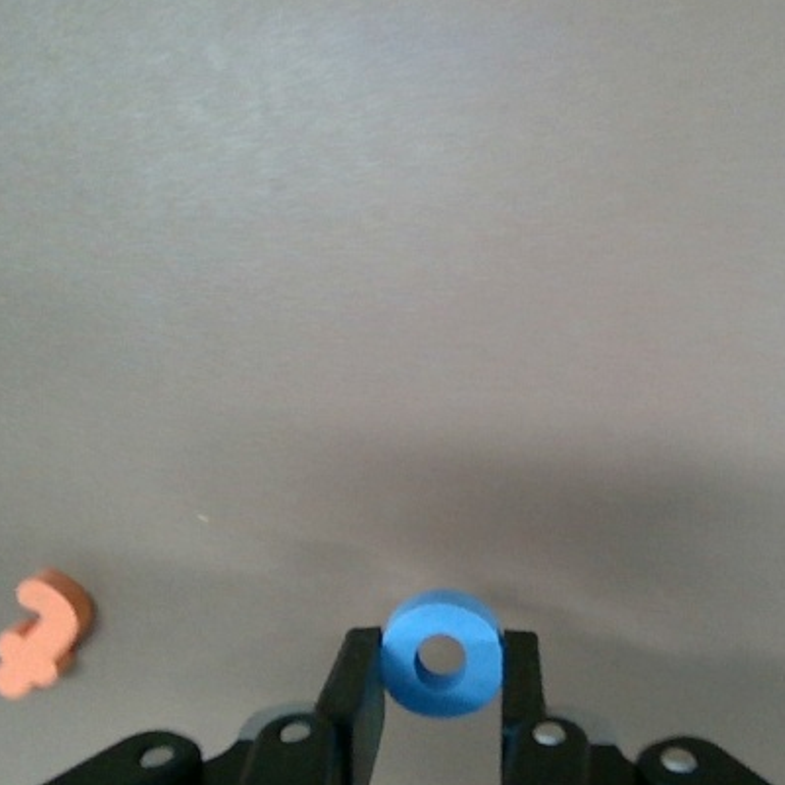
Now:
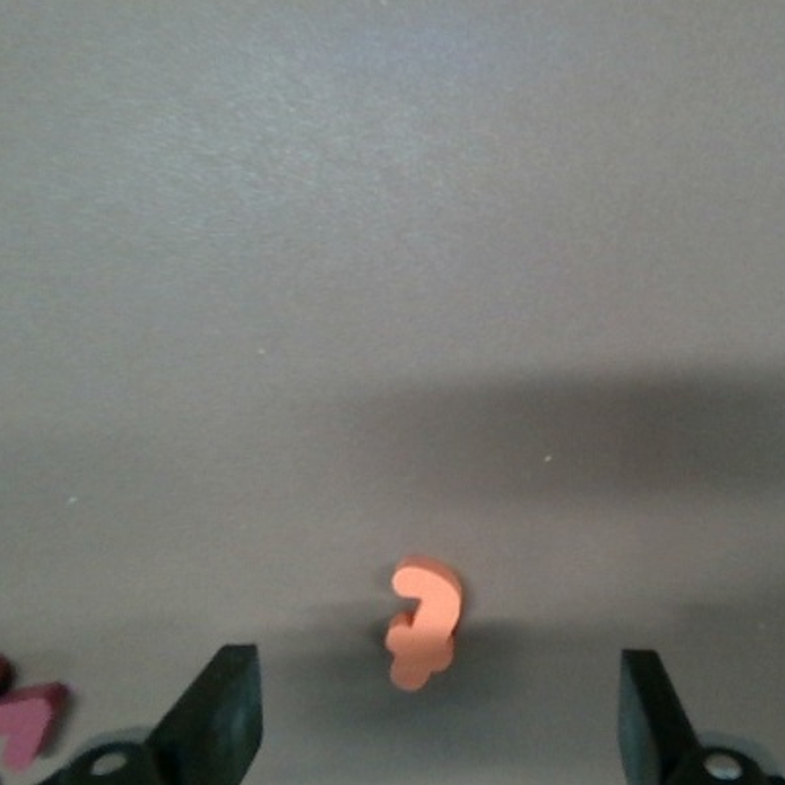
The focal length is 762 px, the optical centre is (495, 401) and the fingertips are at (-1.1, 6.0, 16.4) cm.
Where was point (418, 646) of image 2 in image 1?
[27, 654]
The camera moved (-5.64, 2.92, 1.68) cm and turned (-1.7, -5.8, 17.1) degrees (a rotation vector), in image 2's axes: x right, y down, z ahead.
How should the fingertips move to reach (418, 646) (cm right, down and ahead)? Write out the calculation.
In image 1: (27, 654)
Lens distortion: small
Without the rotation = (27, 654) rotated by (1.7, 5.8, -17.1) degrees = (215, 725)
Disparity in x = 215 - 418 = -203 px
Pixels from centre = 215 - 495 = -280 px
Depth = (focal length * move right - pixels from centre * move ahead) / disparity = (762 * (-5.64) - (-280) * 1.68) / (-203) = (-4297.68 - (-470.4)) / (-203) = -3827.28 / (-203) = 18.9 cm
Right of the camera = (x - centre x) * depth / focal length = (418 - 495) * 18.9 / 762 = -1.9 cm
Down from the camera = (y - centre y) * depth / focal length = (646 - 401) * 18.9 / 762 = 6.1 cm
From the fingertips = (right, down, depth) - fingertips = (-1.9, 6.1, 18.9) - (-1.1, 6.0, 16.4) = (-0.8, 0.1, 2.5) cm
Between the fingers? no
